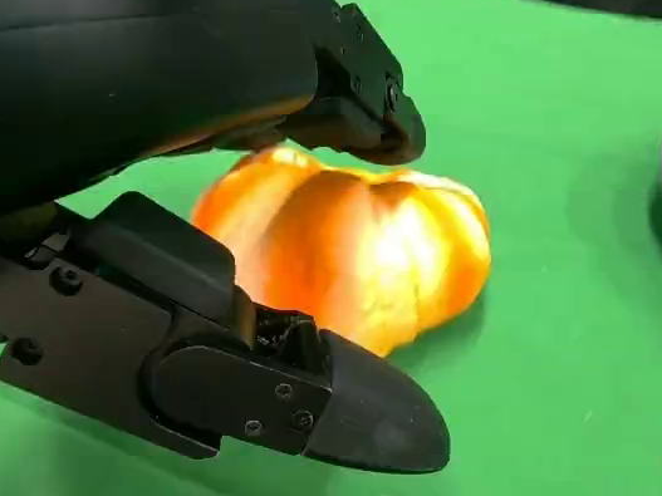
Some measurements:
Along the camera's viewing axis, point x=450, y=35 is 41 cm out.
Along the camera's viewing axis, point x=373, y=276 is 14 cm out.
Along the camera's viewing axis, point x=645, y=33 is 42 cm out.
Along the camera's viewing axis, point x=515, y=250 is 21 cm out.
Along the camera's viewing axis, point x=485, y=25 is 43 cm out.
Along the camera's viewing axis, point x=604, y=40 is 40 cm out.
